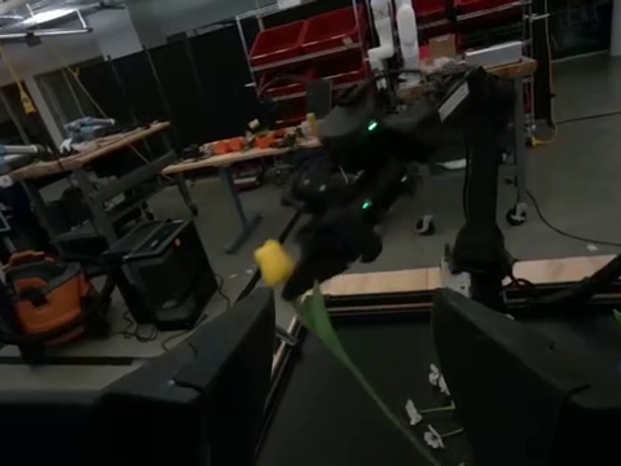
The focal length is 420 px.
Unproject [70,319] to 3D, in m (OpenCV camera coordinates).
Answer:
(-1.481, 0.531, 2.595)

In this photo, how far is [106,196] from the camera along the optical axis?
137.01 inches

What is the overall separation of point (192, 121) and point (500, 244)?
4.415 m

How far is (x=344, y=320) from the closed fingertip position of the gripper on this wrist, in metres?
0.771

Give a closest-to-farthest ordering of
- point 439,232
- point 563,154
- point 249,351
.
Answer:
point 249,351 → point 439,232 → point 563,154

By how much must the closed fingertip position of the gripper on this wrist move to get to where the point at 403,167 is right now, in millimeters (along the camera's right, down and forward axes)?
(96, -97, 381)

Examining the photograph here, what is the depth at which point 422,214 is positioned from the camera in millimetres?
3146

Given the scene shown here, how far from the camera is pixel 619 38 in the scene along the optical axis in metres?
5.364

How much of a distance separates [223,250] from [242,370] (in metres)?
3.470

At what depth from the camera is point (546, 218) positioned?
2.694m

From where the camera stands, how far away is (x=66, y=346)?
2.717 m

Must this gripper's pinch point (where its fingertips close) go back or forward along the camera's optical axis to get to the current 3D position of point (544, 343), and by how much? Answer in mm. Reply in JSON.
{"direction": "back", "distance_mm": 36}

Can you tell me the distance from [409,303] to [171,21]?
505.6 cm

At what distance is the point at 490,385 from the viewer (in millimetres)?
76

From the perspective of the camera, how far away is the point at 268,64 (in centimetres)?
376.7

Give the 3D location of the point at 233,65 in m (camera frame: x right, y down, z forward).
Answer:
(-0.809, -1.763, 4.431)

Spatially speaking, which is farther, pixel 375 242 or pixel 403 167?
pixel 403 167

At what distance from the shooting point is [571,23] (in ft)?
18.082

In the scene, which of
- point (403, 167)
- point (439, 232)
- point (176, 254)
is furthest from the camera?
point (439, 232)

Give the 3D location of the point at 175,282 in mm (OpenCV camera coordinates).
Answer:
(-810, 299, 2527)

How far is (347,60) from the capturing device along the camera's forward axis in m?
3.768

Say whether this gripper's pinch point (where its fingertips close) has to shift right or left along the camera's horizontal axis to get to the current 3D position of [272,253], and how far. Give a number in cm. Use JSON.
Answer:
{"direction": "left", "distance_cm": 5.4}

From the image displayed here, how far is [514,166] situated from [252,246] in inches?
82.56

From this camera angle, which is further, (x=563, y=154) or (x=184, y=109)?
(x=184, y=109)

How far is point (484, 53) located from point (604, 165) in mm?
1570

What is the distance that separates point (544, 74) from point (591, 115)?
874 millimetres

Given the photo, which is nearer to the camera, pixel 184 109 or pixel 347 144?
pixel 347 144
